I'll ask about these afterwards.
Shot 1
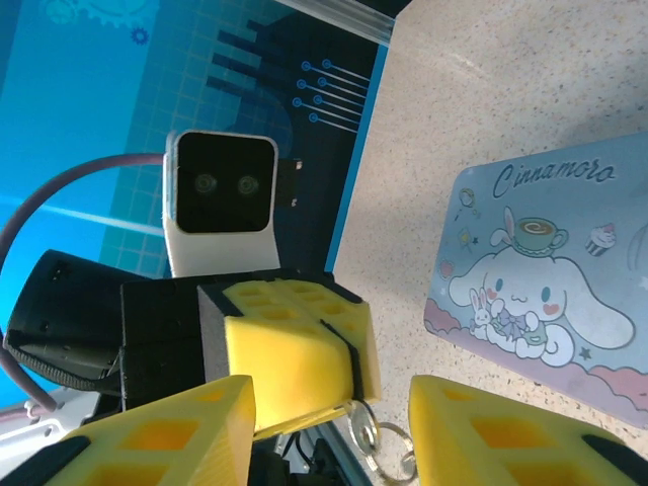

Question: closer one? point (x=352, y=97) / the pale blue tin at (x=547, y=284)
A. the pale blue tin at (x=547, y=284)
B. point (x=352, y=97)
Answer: A

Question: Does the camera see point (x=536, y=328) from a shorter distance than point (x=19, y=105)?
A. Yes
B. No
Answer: A

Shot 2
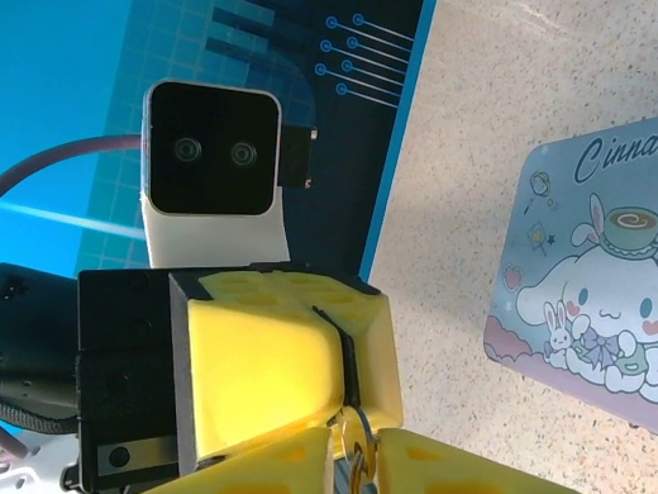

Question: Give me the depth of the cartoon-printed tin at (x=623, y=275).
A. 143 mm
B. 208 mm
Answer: B

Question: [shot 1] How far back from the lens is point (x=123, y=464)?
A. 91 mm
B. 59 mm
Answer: B

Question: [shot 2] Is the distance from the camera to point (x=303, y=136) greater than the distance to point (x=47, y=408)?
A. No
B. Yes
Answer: A

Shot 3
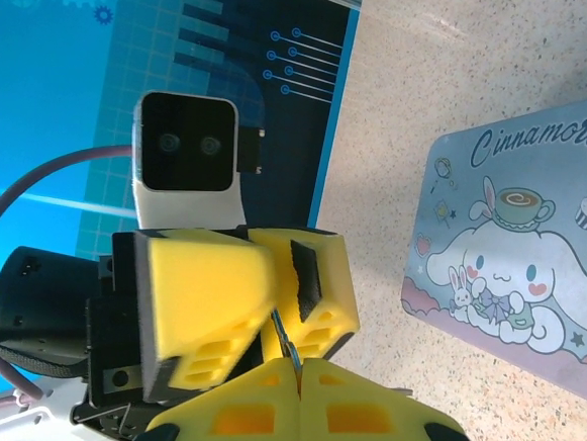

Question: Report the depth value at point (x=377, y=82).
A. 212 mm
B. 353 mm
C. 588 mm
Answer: C

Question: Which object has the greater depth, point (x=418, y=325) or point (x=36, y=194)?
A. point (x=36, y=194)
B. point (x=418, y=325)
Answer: A

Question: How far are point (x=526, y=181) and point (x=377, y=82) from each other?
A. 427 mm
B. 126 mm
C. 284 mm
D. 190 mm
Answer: A

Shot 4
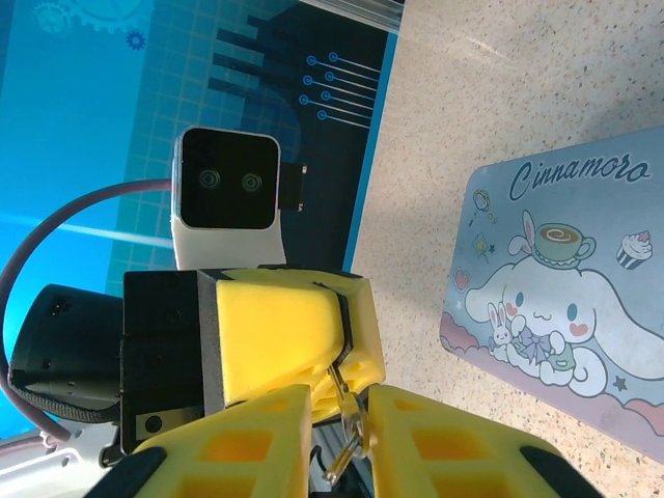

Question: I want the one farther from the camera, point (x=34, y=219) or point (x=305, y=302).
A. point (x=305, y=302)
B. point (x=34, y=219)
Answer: B

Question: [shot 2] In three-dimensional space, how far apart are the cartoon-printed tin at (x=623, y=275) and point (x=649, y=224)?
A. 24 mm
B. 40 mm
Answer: A

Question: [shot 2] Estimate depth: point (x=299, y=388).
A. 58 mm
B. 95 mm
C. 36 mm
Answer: B

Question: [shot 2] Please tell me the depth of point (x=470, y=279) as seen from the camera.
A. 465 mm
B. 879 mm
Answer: A

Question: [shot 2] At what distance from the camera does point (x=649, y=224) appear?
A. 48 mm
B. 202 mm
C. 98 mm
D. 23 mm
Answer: B

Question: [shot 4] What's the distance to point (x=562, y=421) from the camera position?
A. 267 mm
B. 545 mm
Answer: A

